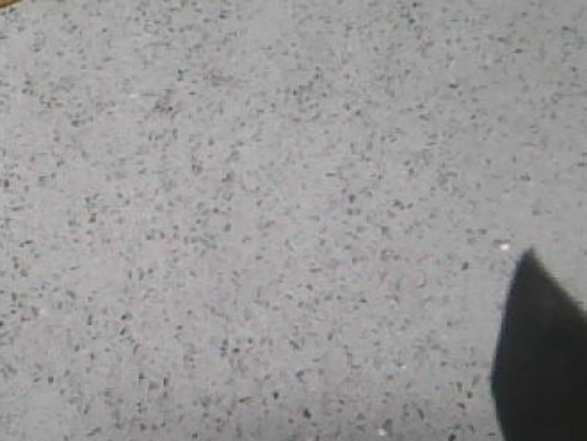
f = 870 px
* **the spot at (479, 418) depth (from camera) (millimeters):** 271
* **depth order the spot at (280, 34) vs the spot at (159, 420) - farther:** spot at (280, 34)
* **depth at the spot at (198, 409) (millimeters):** 262
